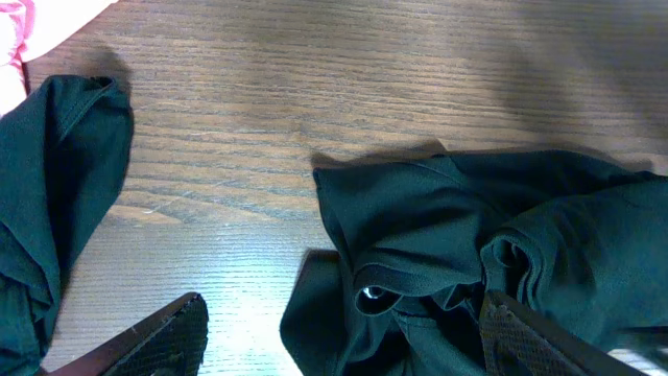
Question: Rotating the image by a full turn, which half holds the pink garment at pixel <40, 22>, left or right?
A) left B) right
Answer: A

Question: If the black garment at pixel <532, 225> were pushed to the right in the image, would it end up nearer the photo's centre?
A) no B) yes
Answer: A

